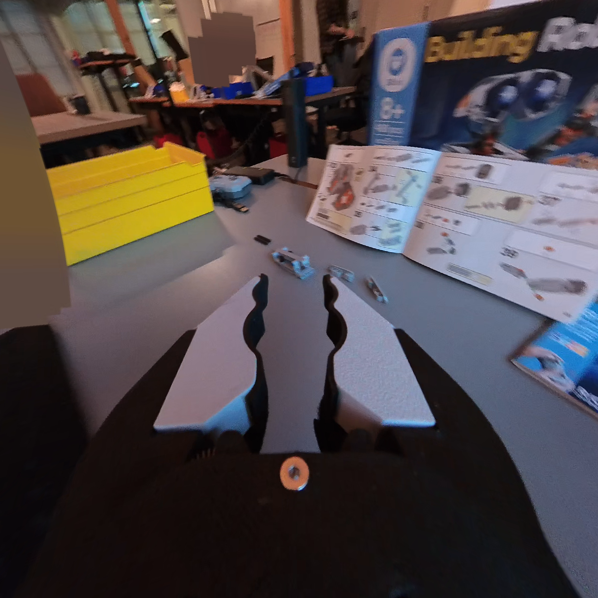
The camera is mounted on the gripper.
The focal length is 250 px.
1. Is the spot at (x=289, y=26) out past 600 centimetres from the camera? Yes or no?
No.
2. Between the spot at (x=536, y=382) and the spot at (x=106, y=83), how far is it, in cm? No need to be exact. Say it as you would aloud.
Seven hundred forty-three centimetres.
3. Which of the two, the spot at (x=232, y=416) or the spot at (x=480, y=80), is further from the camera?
The spot at (x=480, y=80).
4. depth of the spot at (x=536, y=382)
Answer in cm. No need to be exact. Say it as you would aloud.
Twenty centimetres.
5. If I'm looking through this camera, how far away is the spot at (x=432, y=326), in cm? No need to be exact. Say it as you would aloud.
Twenty-five centimetres.
